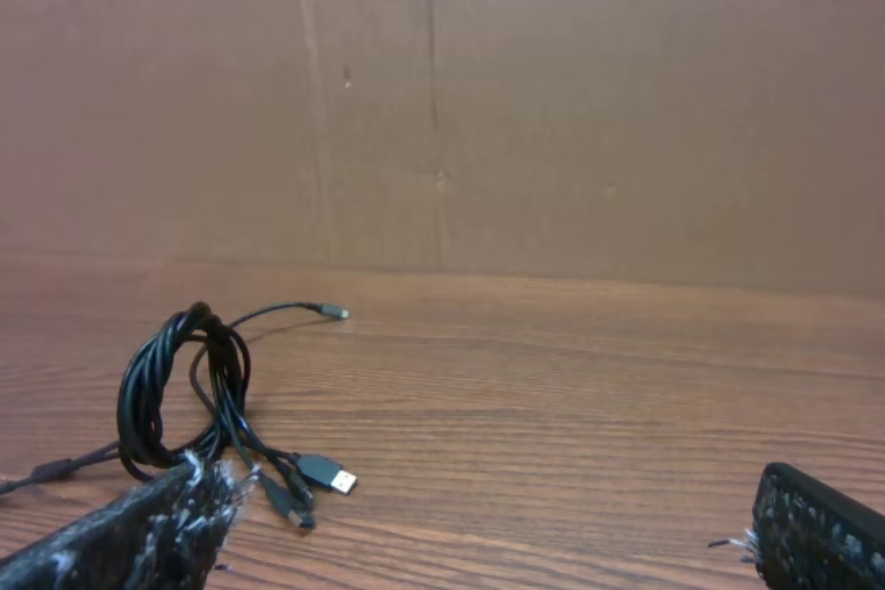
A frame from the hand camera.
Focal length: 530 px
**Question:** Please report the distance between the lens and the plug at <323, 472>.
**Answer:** Looking through the camera, the plug at <323, 472> is about 34.1cm away.

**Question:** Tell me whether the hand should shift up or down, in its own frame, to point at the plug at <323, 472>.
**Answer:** In gripper coordinates, pointing straight at the plug at <323, 472> requires the gripper to move down.

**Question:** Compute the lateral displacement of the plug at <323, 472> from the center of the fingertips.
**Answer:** The off-center distance of the plug at <323, 472> from the gripper centerline is 11.4cm left.

